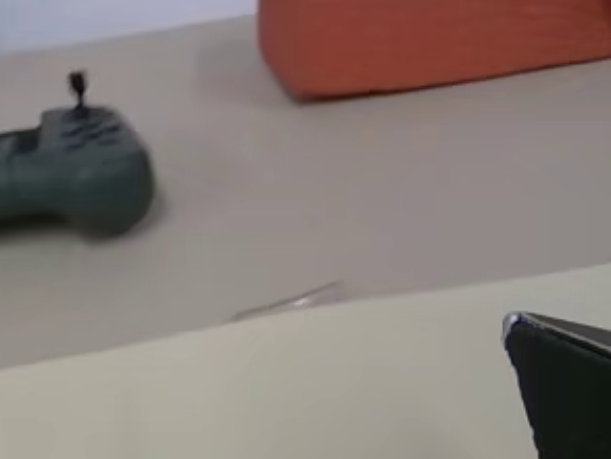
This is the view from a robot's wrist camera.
In the comparison between the surface at (234, 103) and the surface at (165, 391), the closer to the camera is the surface at (165, 391).
The estimated depth of the surface at (516, 44) from the camera is 17.9 inches.
The camera is separated from the surface at (251, 286) by 11.9 inches.
Weighing the surface at (199, 347) against the surface at (211, 88) for camera distance, the nearer is the surface at (199, 347).
The distance of the surface at (516, 44) from the surface at (165, 391) is about 11.5 inches.
